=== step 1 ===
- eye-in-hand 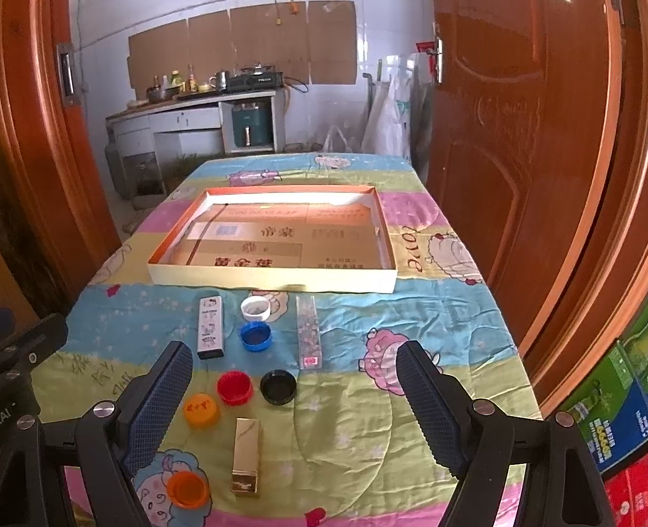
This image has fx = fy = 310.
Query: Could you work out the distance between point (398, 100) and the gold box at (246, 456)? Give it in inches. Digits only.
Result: 62.4
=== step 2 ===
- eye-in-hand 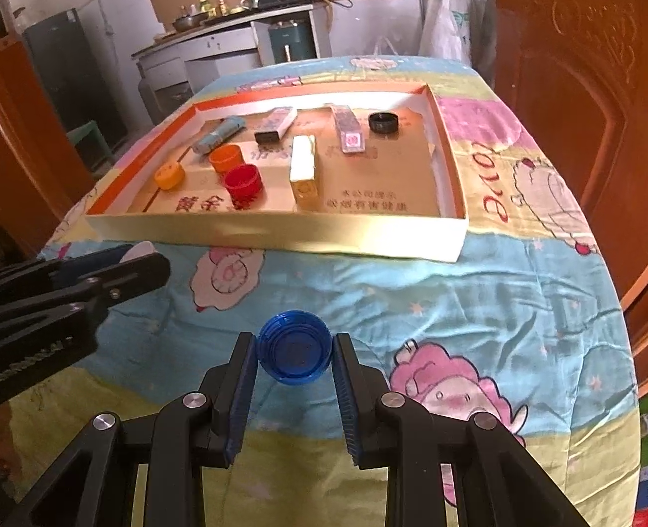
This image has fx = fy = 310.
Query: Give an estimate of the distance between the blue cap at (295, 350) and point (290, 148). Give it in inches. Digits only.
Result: 8.0
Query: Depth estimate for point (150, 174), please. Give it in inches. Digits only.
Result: 11.3
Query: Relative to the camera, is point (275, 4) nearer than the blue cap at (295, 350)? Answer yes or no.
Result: No
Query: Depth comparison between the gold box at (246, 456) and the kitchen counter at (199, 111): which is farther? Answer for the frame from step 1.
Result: kitchen counter
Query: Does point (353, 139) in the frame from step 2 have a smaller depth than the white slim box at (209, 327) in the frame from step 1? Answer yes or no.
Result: Yes
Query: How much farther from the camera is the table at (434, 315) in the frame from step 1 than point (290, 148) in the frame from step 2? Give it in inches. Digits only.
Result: 1.8
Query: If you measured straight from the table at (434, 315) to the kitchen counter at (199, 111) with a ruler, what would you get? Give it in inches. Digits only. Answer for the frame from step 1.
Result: 71.1
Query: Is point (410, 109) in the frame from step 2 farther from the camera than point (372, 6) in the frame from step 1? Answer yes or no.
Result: No
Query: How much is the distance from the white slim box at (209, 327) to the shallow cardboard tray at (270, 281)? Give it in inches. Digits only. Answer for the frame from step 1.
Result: 3.4
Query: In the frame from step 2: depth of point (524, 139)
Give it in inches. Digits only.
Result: 10.2
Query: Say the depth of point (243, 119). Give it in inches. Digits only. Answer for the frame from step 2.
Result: 12.8
